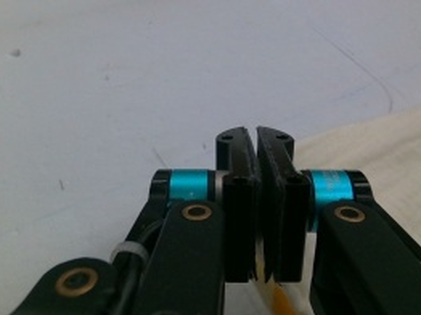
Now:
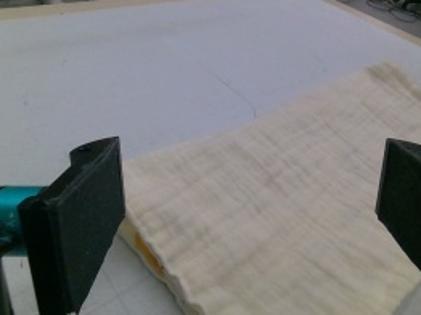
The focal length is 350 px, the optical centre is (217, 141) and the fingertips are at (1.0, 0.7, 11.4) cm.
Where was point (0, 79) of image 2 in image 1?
[79, 46]
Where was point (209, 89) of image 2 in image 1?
[327, 62]
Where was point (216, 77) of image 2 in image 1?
[334, 46]
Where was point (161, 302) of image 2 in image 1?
out of view
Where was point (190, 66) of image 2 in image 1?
[300, 30]
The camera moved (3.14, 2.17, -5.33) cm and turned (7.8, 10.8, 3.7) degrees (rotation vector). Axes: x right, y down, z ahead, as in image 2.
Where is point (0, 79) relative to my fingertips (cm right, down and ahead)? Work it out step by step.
In image 1: (79, 46)
Lens distortion: small
Corrected for the turn = (79, 46) rotated by (-7.8, -10.8, -3.7) degrees = (-4, 101)
Parallax in y = 101 - 79 = 22 px
Pixels from centre = 101 - 141 = -40 px
Depth = (focal length * move down - pixels from centre * move ahead) / parallax = (350 * 2.17 - (-40) * (-5.33)) / 22 = (759.5 - 213.2) / 22 = 546.3 / 22 = 24.8 cm
Right of the camera: about -15.5 cm
Down from the camera: about -4.5 cm
From the fingertips = (right, down, depth) - fingertips = (-15.5, -4.5, 24.8) - (1.0, 0.7, 11.4) = (-16.5, -5.2, 13.4) cm
Is that point where the fingertips would close? no
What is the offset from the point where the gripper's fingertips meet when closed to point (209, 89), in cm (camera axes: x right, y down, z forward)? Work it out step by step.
In image 1: (327, 62)
Lens distortion: small
Corrected for the turn = (327, 62) rotated by (-7.8, -10.8, -3.7) degrees = (253, 109)
Parallax in x = 253 - 209 = 44 px
Pixels from centre = 253 - 217 = 36 px
Depth = (focal length * move right - pixels from centre * move ahead) / parallax = (350 * 3.14 - 36 * (-5.33)) / 44 = (1099 - (-191.88)) / 44 = 1290.88 / 44 = 29.3 cm
Right of the camera = (x - centre x) * depth / focal length = (209 - 217) * 29.3 / 350 = -0.7 cm
Down from the camera = (y - centre y) * depth / focal length = (89 - 141) * 29.3 / 350 = -4.4 cm
From the fingertips = (right, down, depth) - fingertips = (-0.7, -4.4, 29.3) - (1.0, 0.7, 11.4) = (-1.7, -5.1, 17.9) cm
Is that point where the fingertips would close? no
